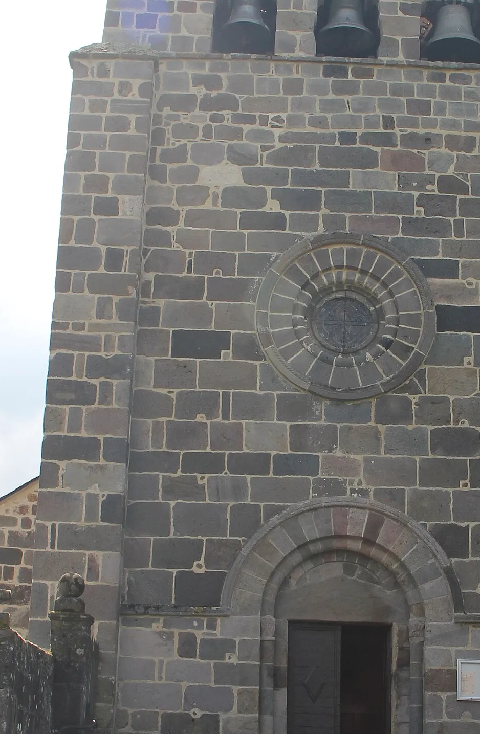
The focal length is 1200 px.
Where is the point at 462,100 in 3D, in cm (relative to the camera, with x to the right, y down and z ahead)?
(263, -315, 1412)

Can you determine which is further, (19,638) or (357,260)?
(357,260)

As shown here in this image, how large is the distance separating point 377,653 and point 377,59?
694cm

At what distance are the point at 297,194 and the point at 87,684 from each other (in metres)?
6.06

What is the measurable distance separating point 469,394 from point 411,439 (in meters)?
0.83

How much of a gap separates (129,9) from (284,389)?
5189 millimetres

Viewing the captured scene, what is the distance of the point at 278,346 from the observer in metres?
13.0

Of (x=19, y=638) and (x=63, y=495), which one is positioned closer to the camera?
(x=19, y=638)

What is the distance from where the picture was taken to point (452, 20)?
47.6 feet

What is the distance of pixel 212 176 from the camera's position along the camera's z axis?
1381cm

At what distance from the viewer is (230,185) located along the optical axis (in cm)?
1377

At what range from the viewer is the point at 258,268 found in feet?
44.0

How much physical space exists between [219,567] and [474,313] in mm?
3948

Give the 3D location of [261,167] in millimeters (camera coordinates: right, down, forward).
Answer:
(251, -2290, 13859)

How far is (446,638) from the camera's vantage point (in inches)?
475

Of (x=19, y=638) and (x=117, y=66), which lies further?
(x=117, y=66)

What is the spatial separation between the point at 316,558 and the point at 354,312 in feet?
9.03

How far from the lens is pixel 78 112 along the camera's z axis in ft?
46.0

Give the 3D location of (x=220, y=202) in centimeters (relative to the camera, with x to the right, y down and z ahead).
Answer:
(-21, -186, 1369)

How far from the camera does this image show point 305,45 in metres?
14.6

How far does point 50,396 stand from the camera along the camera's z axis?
42.1 feet
